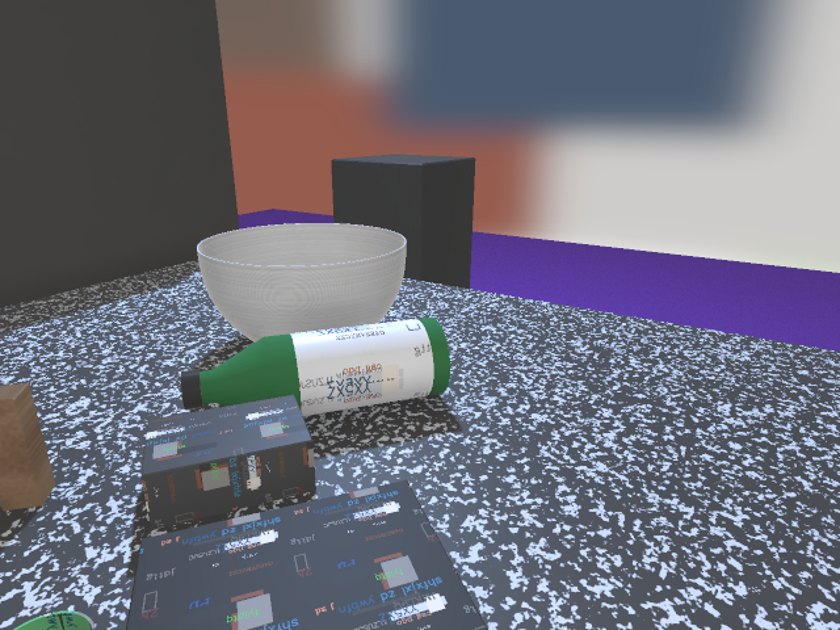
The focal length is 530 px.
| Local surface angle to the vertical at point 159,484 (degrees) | 0 |
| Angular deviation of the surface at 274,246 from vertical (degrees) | 6 |
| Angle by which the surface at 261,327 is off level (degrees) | 61 |
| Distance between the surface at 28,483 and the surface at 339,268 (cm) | 26.6 |
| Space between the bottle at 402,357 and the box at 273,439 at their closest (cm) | 0.9 |
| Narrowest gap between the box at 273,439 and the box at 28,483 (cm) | 6.1 |
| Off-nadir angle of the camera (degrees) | 70 |
